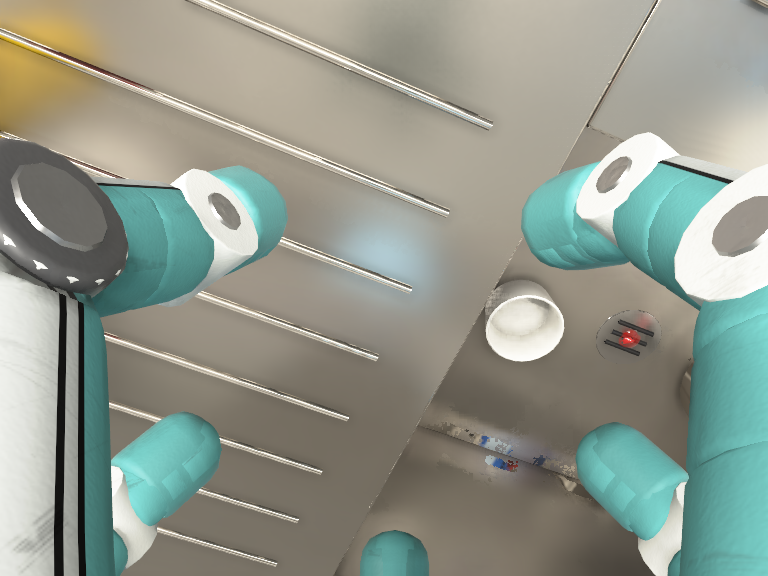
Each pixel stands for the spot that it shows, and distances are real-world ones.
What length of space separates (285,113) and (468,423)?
0.508 metres

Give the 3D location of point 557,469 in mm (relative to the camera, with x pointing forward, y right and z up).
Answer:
(787, 220, -230)

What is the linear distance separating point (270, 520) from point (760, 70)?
0.457 m

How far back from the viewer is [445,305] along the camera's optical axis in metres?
0.406

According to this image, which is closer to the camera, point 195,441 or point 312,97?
point 195,441

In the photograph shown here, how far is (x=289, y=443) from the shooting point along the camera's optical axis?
0.465 metres

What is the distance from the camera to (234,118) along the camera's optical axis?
1.159 ft

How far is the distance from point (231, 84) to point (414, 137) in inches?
4.17

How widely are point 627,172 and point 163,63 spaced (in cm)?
31.2

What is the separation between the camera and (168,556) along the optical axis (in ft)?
1.730

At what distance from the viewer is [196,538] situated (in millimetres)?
515

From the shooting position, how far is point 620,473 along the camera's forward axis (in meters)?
0.135

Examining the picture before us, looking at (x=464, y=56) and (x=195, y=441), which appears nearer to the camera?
(x=195, y=441)

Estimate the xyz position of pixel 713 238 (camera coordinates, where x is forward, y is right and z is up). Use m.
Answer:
(0.065, 0.035, 0.005)

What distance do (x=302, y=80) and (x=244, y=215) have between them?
26.2cm

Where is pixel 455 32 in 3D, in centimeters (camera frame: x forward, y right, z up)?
(32.9, 3.8, 13.5)

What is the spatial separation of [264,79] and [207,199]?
0.890 feet

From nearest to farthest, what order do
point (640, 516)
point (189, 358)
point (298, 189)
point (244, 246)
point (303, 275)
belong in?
point (244, 246), point (640, 516), point (298, 189), point (303, 275), point (189, 358)

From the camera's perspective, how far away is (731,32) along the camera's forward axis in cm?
32.5

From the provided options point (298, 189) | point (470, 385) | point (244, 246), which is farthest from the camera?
point (470, 385)

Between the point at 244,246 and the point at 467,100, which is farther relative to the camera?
the point at 467,100

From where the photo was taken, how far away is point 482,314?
0.684 metres

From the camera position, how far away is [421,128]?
13.89 inches
